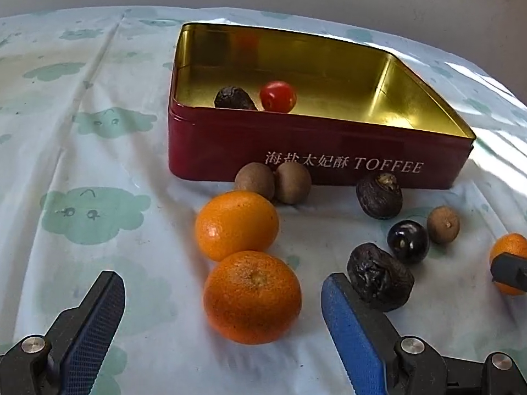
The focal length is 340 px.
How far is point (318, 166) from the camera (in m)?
0.211
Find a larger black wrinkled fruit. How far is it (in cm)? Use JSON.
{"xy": [383, 282], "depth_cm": 13.9}
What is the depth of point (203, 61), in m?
0.335
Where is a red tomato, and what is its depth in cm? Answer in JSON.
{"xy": [276, 96], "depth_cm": 26.4}
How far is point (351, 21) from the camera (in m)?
0.670
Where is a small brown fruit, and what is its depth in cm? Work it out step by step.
Pixel: (254, 178)
Edges: (238, 172), (275, 185)
Size in the image = sqrt((275 - 238)**2 + (185 - 172)**2) = 39 px
Actual size ~ 2.3 cm
Distance = focal length * actual size / size in the image = 340 * 2.3 / 39 = 20.1 cm
